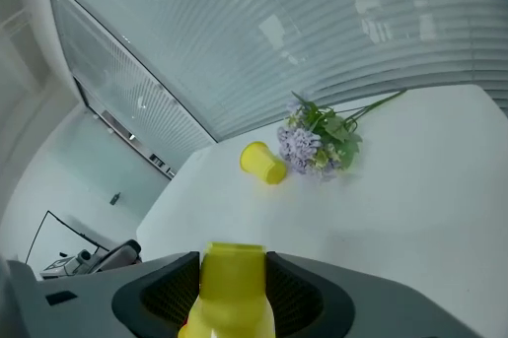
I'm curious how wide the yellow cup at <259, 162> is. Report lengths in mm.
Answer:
51
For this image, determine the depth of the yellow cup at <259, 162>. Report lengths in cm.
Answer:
27.7
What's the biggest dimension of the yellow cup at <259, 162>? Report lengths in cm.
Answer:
9.4
